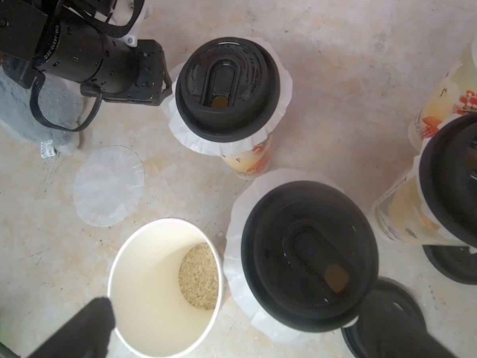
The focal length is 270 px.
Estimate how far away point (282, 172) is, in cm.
20.8
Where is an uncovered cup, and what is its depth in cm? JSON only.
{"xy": [156, 332], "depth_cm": 21.0}
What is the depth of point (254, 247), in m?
0.171
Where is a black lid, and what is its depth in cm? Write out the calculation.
Position in the image: (310, 250)
Edge pixels: (276, 318), (340, 192)
Span in the image = sqrt((340 - 276)^2 + (318 - 192)^2) = 141 px
True span: about 8.5 cm
Depth = focal length * true span / span in the image = 270 * 8.5 / 141 = 16.3 cm
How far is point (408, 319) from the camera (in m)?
0.080
